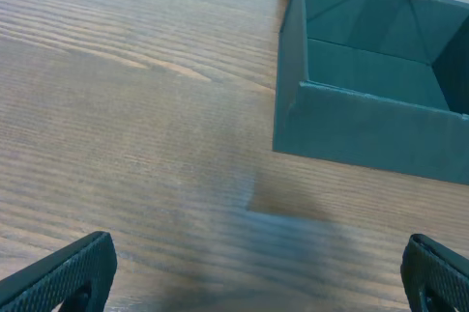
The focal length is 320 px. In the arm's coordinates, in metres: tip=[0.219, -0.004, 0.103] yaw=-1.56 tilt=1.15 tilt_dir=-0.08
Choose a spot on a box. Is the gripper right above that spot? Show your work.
Box: at (442, 86)
Going straight down, the gripper lands: below the image
Error right in the image ≈ 0.242 m
Error up in the image ≈ 0.244 m
Image right, in the arm's axes = (cos(yaw), sin(yaw)) = (cos(-1.56), sin(-1.56)) = (0.011, -1.000)
Image up, in the arm's axes = (-sin(yaw), cos(yaw)) = (1.000, 0.011)
Move = error right × image right + error up × image up = 0.242 × (0.011, -1.000) + 0.244 × (1.000, 0.011) = (0.247, -0.239) m
Goal = tip + move = (0.219, -0.004) + (0.247, -0.239) = (0.466, -0.243) m
Length of the move = √(0.247² + (-0.239)²) = 0.344 m
Lined up (within 0.02 m)? 0.344 ≥ 0.02, so no
